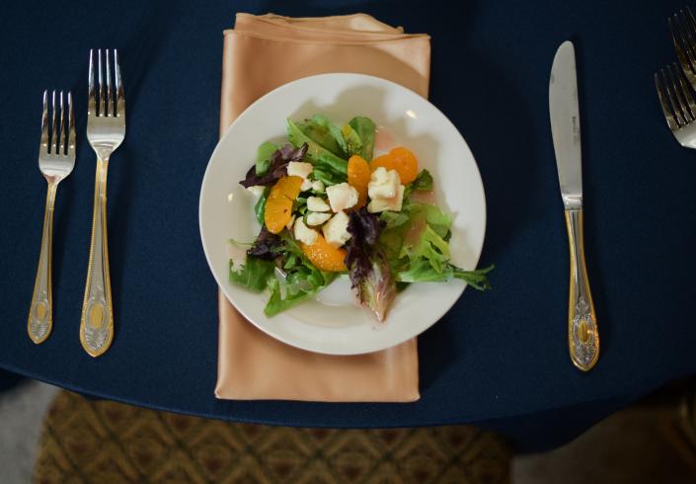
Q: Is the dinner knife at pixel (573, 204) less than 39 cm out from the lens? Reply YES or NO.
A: NO.
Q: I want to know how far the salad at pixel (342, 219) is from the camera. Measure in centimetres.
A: Roughly 56.9 cm from the viewpoint.
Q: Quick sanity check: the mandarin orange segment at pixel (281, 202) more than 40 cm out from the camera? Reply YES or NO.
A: YES.
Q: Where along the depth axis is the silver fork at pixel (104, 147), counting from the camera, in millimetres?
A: 624 mm from the camera.
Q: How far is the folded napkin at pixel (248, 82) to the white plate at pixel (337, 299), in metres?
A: Approximately 0.172 m.
